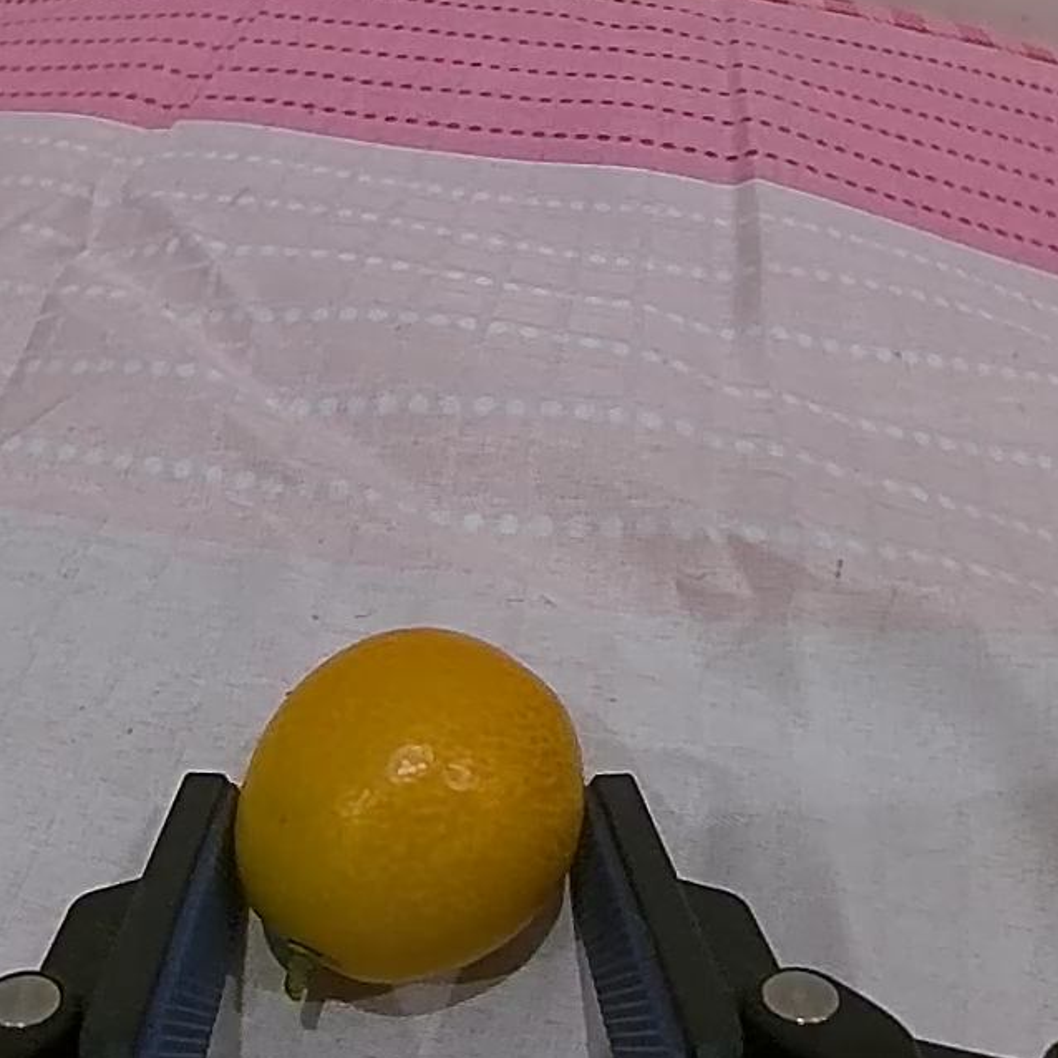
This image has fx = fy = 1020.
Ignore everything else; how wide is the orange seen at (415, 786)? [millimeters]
35mm
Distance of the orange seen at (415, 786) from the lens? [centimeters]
9.7cm
